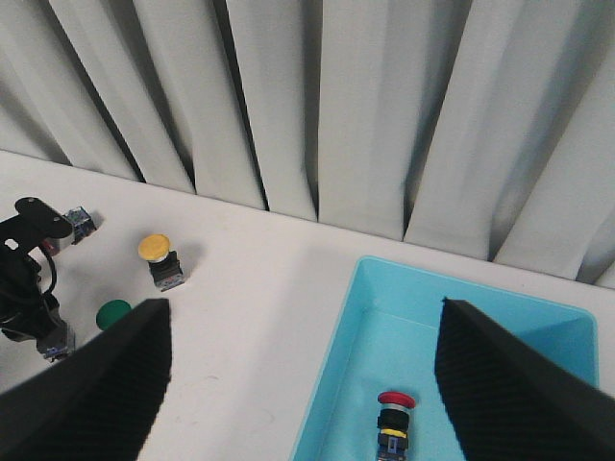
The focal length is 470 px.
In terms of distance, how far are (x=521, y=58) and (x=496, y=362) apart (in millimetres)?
380

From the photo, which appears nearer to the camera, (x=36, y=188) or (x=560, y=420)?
(x=560, y=420)

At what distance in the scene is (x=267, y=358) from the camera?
563mm

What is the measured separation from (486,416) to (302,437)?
1.173ft

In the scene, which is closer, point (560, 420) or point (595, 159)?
point (560, 420)

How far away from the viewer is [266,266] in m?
0.650

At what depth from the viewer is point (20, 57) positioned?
606 mm

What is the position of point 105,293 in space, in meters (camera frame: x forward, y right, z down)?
(0.636, -0.266, 0.099)

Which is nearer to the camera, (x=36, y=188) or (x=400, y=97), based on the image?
(x=400, y=97)

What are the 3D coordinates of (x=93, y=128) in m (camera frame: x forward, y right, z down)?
(0.689, -0.305, -0.132)

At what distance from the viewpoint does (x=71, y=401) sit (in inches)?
2.74

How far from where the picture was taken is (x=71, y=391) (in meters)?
0.072

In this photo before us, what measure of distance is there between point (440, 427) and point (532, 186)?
0.911ft

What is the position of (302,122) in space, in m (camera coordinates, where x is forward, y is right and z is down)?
(0.544, -0.002, -0.111)

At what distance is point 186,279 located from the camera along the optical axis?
25.27 inches

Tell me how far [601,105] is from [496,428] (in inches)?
15.80

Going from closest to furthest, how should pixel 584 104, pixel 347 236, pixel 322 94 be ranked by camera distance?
pixel 584 104 < pixel 322 94 < pixel 347 236

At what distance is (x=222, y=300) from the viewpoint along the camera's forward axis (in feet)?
2.032

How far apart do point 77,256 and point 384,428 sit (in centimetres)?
47.9

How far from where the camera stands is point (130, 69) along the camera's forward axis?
560mm

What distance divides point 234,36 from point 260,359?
0.359 m

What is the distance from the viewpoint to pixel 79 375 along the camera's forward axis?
0.078m

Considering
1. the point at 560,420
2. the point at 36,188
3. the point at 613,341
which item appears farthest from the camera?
the point at 36,188
